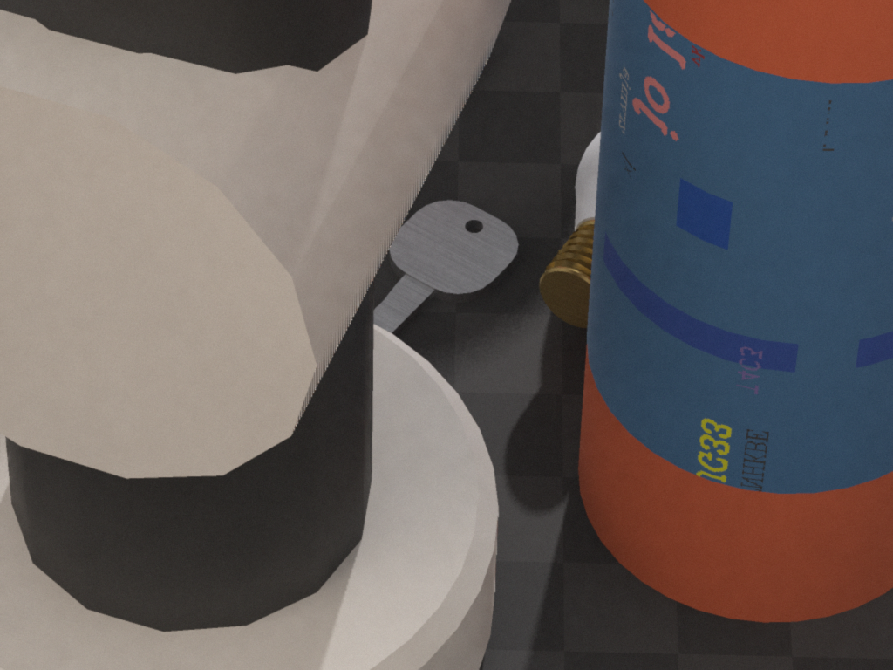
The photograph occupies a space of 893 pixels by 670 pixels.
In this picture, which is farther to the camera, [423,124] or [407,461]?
[407,461]

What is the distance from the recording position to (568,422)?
850mm

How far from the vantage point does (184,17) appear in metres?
0.651

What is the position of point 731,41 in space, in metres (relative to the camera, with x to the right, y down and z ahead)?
(0.049, -0.051, 0.704)

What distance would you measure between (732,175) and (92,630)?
150 mm

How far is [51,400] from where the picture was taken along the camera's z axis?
27.67 inches

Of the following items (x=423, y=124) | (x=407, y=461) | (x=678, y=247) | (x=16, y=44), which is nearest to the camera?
(x=16, y=44)

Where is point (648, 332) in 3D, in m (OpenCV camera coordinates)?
(0.038, 0.000, 0.771)

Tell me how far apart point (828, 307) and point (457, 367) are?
132 millimetres

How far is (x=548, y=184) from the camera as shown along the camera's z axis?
2.942 feet

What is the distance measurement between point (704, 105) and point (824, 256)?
39 millimetres

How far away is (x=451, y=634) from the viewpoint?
77.2 cm

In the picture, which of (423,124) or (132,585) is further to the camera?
(132,585)

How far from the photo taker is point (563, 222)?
88.9 cm

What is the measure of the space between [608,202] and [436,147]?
0.059 metres

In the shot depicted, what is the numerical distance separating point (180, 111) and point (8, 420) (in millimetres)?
85

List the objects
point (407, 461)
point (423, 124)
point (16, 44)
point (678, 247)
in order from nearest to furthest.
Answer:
1. point (16, 44)
2. point (423, 124)
3. point (678, 247)
4. point (407, 461)

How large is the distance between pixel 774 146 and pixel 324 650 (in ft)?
0.430

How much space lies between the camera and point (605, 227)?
0.772m

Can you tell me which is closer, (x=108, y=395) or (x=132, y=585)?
(x=108, y=395)

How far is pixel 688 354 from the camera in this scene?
0.766 metres

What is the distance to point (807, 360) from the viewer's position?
0.758 metres

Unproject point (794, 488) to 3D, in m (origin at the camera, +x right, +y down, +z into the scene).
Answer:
(0.067, 0.029, 0.785)
